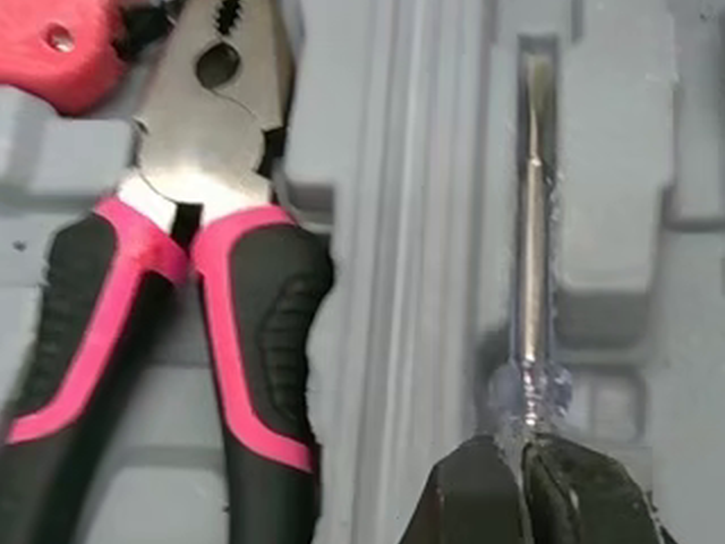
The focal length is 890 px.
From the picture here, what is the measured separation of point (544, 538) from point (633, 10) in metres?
0.11

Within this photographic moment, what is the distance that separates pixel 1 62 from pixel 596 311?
0.11m

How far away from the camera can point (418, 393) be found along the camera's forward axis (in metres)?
0.13

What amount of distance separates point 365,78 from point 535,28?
0.03m

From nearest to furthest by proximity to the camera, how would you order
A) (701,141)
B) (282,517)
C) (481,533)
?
(481,533)
(282,517)
(701,141)

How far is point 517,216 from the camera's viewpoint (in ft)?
0.47

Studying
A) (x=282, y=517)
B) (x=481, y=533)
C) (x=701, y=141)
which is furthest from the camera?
(x=701, y=141)

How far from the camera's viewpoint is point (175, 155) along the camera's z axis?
0.16 meters

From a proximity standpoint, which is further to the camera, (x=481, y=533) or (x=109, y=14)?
(x=109, y=14)

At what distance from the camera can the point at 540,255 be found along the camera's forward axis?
0.462 feet

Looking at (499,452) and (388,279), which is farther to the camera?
(388,279)

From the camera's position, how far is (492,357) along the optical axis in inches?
5.34

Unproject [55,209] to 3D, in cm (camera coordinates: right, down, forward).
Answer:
(-5.4, -1.1, 16.4)

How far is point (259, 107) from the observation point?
158 millimetres

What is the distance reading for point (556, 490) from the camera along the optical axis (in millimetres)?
74

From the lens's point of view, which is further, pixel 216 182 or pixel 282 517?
pixel 216 182

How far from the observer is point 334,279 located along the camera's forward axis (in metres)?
0.14

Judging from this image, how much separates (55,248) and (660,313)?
10.0 cm

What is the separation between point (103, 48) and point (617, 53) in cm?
9.1

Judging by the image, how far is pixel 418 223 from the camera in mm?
143

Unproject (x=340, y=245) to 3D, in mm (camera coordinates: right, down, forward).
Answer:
(-3, -4, 146)

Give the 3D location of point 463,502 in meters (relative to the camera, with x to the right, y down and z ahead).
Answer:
(0.008, 0.019, 0.072)
